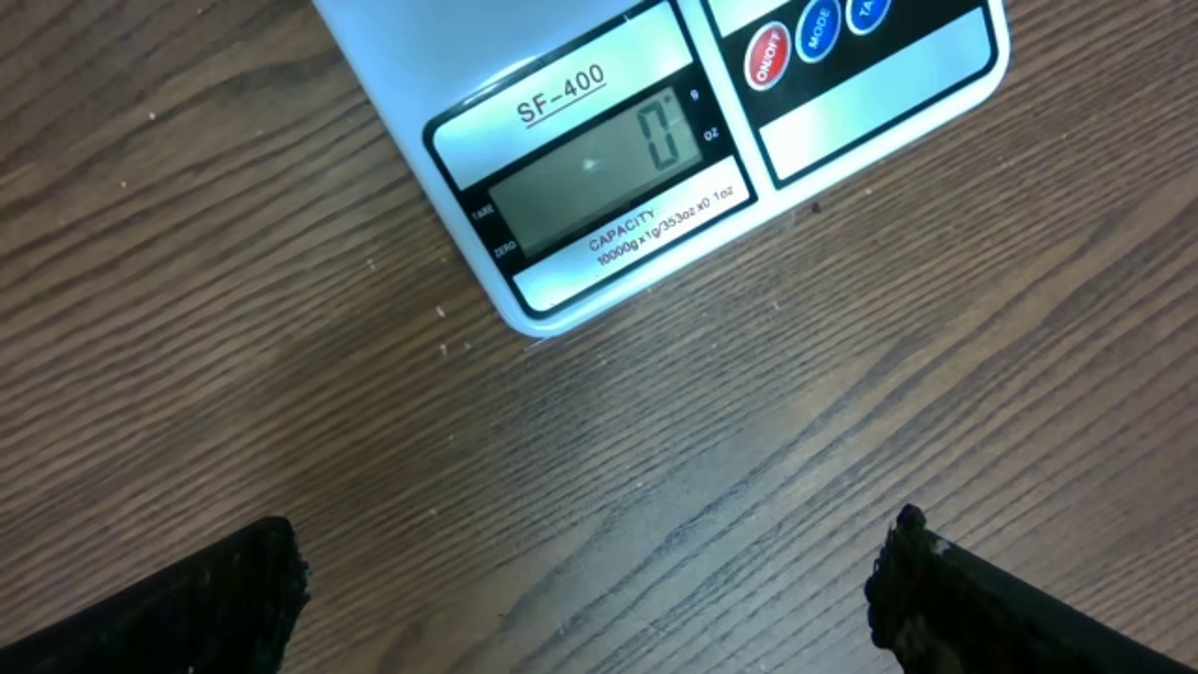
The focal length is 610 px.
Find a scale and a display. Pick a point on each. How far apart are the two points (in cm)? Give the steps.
Scale: at (613, 128), depth: about 14.8 cm
Display: at (588, 178), depth: about 15.1 cm
Offset in the image plane: about 1.3 cm
Depth offset = 15.1 - 14.8 = 0.3 cm
Total distance = sqrt(offset in the image plane^2 + depth offset^2) = sqrt(1.3^2 + 0.3^2) = 1.3 cm
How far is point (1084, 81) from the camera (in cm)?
17.8
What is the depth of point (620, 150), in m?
0.15
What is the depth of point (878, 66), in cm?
15.4
